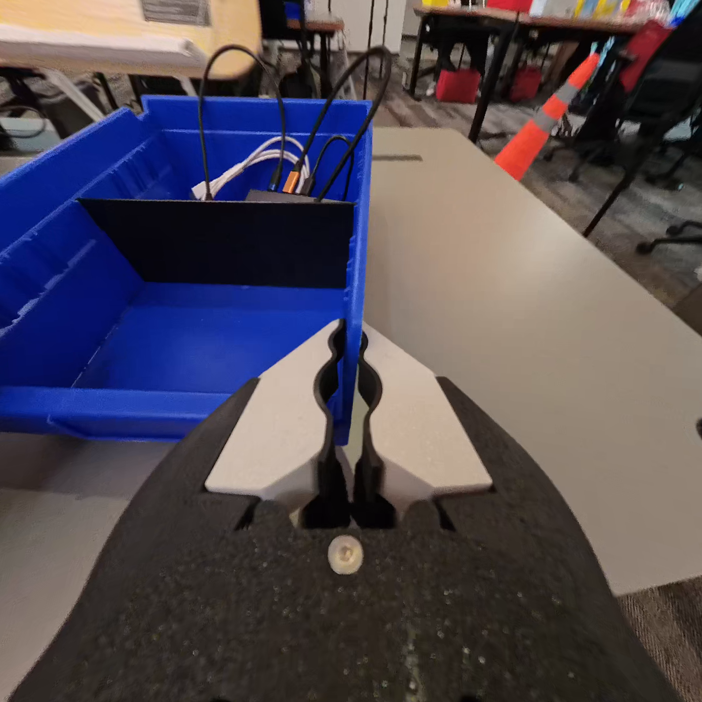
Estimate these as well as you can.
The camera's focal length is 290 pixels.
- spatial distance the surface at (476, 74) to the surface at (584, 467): 464.3 cm
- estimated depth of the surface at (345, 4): 439.4 cm
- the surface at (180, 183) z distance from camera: 31.2 cm
